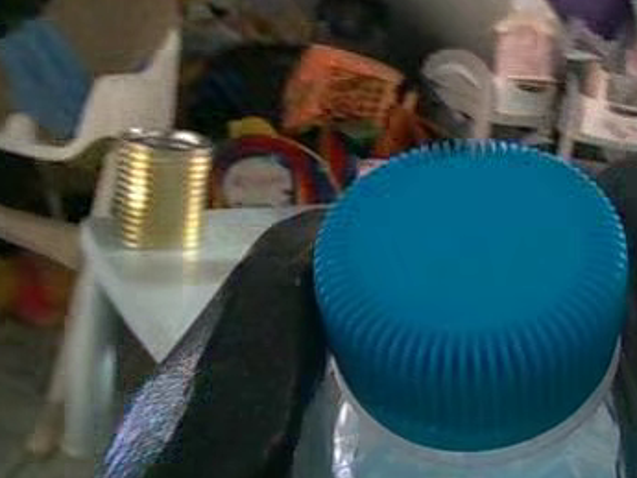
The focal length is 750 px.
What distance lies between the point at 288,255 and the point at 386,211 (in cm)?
1.1

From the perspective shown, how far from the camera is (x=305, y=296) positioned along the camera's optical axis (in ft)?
0.237

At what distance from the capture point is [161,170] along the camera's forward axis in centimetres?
119.2

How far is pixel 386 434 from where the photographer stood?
0.262ft

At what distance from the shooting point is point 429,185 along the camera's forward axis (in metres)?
0.078

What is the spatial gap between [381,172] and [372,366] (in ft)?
0.072

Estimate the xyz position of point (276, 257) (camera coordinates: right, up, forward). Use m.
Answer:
(-0.004, -0.002, 0.078)

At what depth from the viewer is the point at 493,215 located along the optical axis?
0.074 metres

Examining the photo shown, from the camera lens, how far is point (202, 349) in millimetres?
68

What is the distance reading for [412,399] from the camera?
2.72 inches

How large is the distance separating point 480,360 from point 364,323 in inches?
0.44

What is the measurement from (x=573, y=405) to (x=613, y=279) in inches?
0.48

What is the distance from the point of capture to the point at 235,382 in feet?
0.207

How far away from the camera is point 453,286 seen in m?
0.069

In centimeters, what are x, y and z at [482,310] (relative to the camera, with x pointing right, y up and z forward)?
(1.5, -0.7, 6.7)

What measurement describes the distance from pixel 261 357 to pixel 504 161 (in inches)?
1.32

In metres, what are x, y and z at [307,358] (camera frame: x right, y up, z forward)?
(-0.001, -0.010, 0.066)

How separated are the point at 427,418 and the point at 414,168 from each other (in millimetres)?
26
